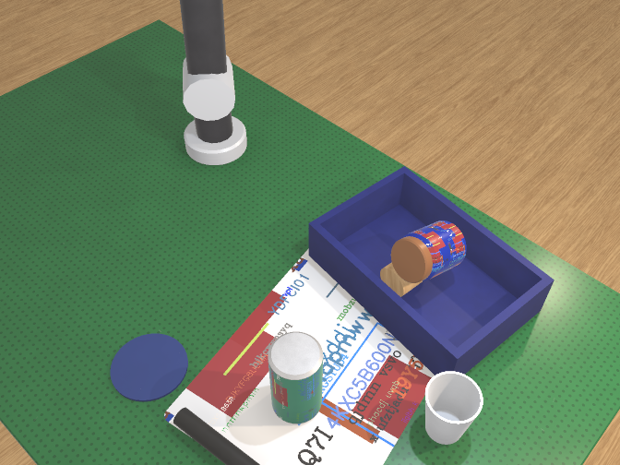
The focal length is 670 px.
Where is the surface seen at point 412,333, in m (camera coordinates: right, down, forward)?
(0.140, 0.137, 0.908)

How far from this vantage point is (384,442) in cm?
85.2

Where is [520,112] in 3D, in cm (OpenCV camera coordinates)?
(74.9, -42.8, 236.5)

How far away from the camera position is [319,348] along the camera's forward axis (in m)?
0.804

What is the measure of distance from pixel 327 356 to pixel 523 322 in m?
0.287

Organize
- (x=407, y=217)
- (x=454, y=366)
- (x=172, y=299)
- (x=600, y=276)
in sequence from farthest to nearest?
(x=600, y=276) → (x=407, y=217) → (x=172, y=299) → (x=454, y=366)

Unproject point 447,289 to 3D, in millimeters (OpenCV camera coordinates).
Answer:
(207, 86, 1009)

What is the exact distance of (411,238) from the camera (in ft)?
2.977

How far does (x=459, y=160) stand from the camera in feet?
7.196

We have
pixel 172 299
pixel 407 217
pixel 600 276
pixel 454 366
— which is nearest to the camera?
pixel 454 366

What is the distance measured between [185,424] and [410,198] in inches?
19.77

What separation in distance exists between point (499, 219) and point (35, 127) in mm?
1333

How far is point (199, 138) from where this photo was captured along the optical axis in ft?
3.899

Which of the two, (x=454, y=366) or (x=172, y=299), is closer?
(x=454, y=366)

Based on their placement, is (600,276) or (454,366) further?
(600,276)

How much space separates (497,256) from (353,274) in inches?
8.57

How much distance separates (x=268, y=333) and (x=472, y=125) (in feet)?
5.183

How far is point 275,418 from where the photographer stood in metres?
0.875

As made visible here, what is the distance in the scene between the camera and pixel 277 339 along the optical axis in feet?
2.660

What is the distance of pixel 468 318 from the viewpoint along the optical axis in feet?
3.194

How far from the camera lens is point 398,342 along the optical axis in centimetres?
95.0

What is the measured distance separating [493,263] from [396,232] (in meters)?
0.165
